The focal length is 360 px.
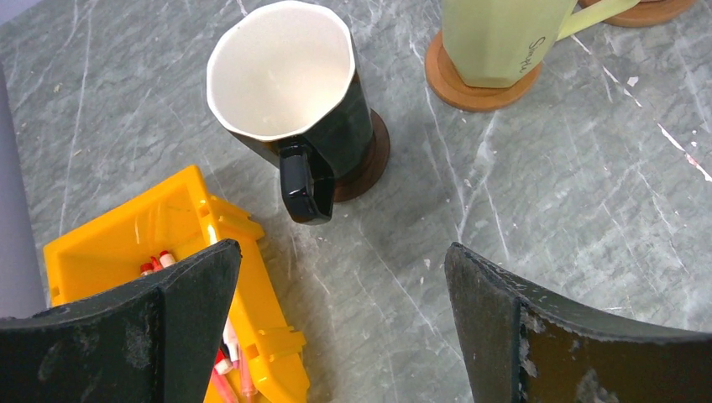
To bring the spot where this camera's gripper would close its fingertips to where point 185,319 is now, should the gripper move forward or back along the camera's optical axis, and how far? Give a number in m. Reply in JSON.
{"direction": "back", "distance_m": 0.047}

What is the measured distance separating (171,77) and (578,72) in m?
0.37

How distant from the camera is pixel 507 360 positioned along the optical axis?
88 mm

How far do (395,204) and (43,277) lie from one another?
0.33 meters

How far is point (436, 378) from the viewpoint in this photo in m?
0.24

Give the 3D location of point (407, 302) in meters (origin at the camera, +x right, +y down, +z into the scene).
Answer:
(0.038, 0.071, 0.259)

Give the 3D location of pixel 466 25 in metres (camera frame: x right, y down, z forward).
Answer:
(0.067, -0.107, 0.216)

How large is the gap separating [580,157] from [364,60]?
190mm

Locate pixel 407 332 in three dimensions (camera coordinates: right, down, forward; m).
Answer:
(0.037, 0.090, 0.253)

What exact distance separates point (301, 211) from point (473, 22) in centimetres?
14.8

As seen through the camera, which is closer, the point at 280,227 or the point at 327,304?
the point at 327,304

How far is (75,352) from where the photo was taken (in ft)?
0.20

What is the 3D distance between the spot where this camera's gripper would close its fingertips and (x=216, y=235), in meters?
0.10

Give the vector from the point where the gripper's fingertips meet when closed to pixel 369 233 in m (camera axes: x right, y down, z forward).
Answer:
(0.017, 0.005, 0.128)

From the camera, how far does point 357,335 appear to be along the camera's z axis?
260 millimetres

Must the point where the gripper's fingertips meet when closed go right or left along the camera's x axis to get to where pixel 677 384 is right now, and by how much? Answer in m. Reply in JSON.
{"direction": "right", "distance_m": 0.048}

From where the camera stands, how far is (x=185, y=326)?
10.2cm

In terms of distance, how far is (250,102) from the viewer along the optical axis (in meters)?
0.22

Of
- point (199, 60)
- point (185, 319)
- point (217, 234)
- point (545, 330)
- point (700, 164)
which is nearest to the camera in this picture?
point (545, 330)

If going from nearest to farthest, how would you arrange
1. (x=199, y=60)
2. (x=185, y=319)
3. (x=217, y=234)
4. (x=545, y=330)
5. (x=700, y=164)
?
(x=545, y=330) < (x=185, y=319) < (x=217, y=234) < (x=700, y=164) < (x=199, y=60)

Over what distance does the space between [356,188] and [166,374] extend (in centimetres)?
20.4

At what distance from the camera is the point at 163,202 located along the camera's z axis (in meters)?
0.24

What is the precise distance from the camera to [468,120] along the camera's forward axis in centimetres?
28.6

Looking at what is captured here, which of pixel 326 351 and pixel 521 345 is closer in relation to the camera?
pixel 521 345

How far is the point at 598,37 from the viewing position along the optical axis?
28.3cm

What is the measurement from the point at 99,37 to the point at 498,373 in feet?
1.63
